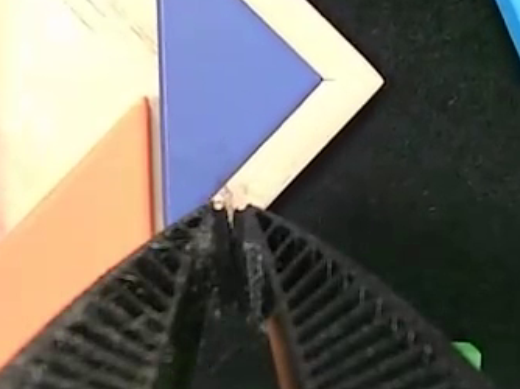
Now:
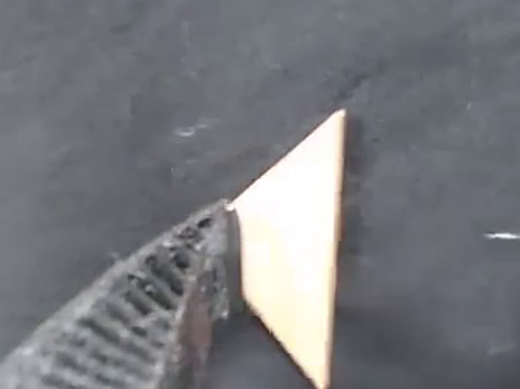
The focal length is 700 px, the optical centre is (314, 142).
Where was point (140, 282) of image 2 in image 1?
on the gripper
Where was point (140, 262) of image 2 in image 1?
on the gripper
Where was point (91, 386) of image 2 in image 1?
moved
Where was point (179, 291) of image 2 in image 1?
on the gripper
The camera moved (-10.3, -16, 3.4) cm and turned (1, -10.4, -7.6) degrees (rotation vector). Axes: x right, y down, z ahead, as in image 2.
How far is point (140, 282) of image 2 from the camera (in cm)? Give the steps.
Match in image 1: it moves with the camera, so can't triangulate
Estimated depth ≈ 10.3 cm
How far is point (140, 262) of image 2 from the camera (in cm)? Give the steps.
Match in image 1: it moves with the camera, so can't triangulate
Estimated depth ≈ 10.6 cm
